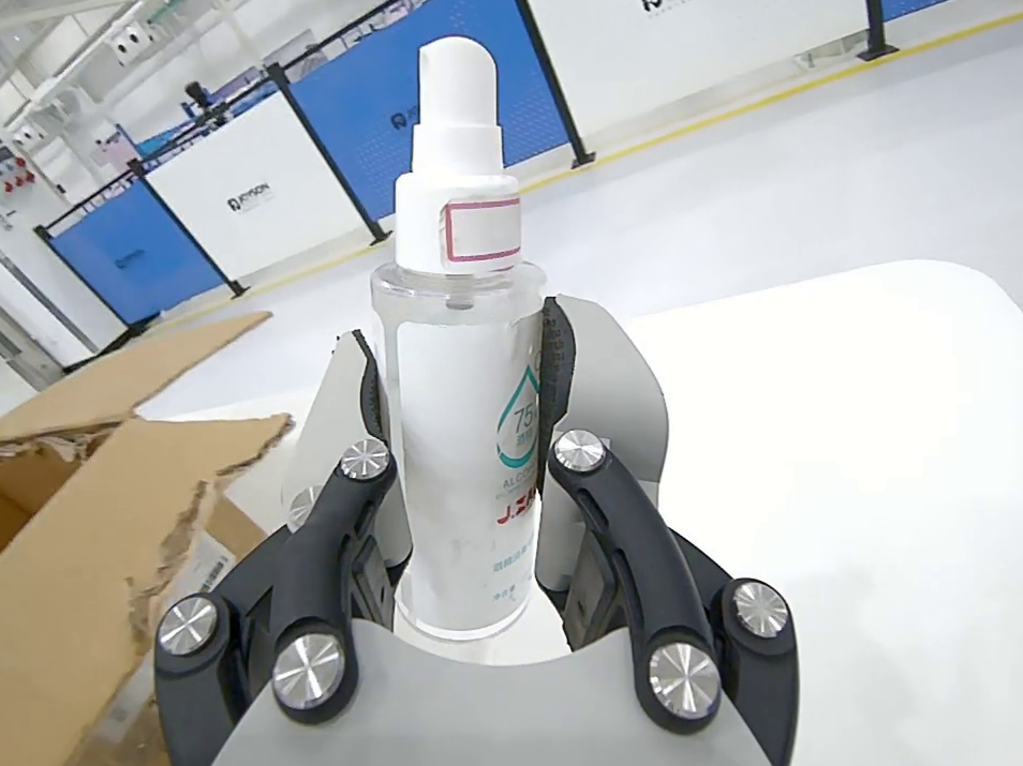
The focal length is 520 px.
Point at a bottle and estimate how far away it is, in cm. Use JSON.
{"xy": [456, 303], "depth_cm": 9.7}
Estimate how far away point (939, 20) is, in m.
2.202
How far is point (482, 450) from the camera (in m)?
0.105
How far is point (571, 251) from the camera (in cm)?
208.2
